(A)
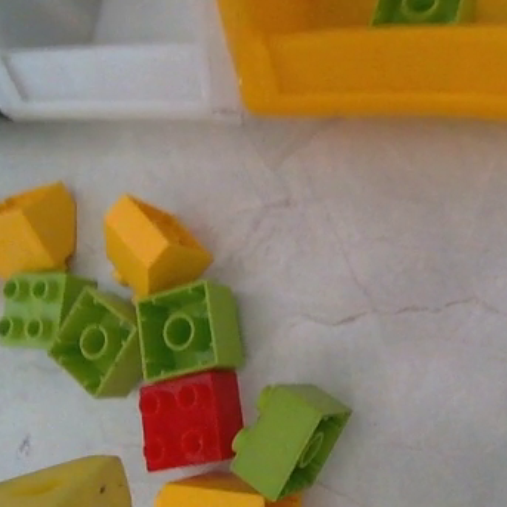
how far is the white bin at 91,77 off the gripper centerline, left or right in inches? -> 3.8 in left.
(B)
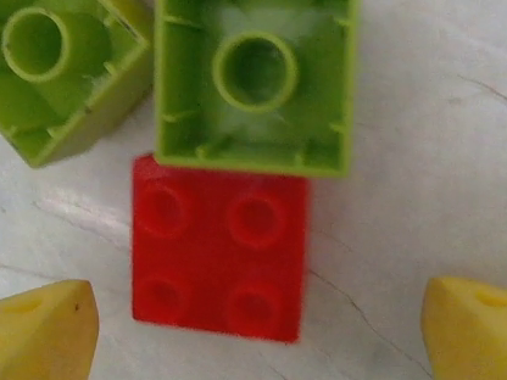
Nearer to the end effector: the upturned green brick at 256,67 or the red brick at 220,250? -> The red brick.
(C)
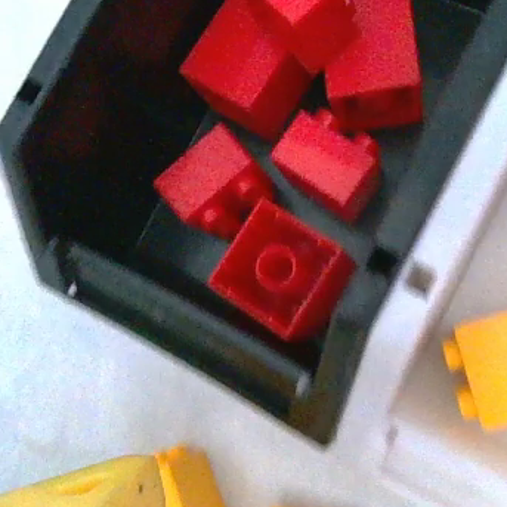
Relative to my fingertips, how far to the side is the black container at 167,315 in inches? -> 2.2 in left.
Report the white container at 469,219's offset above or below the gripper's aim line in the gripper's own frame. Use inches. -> 0.9 in up.
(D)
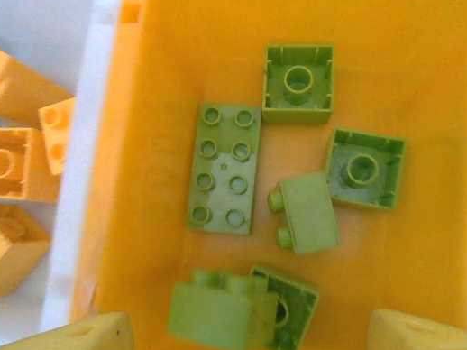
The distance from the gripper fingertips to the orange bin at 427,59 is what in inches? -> 4.7 in.
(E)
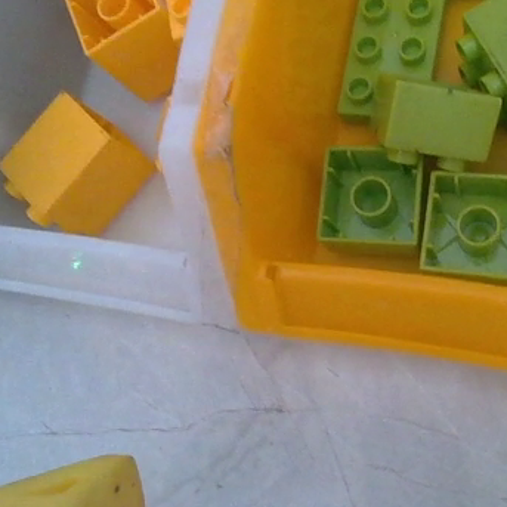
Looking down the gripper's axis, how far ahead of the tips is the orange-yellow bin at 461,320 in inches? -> 2.6 in.
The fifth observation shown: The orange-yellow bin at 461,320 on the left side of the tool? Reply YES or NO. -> NO.
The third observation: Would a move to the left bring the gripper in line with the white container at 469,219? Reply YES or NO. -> NO.
